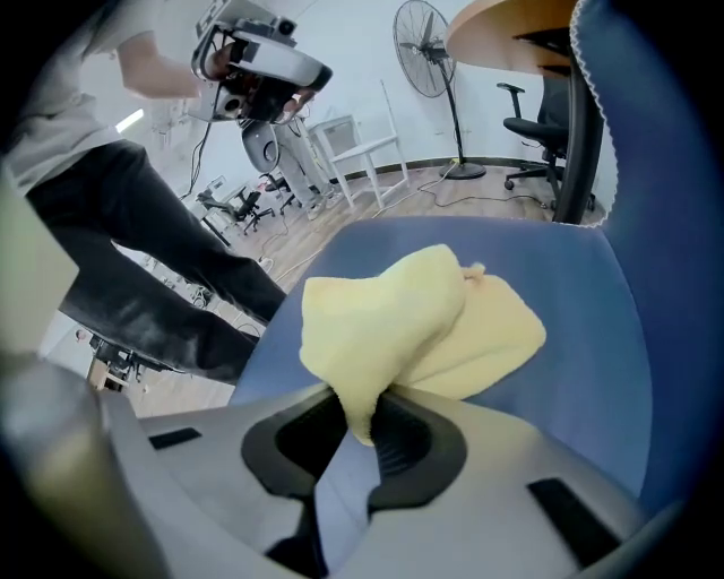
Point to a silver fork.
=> no silver fork visible
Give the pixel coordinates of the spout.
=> not in this picture
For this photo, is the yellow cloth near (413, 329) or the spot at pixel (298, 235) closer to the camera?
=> the yellow cloth near (413, 329)
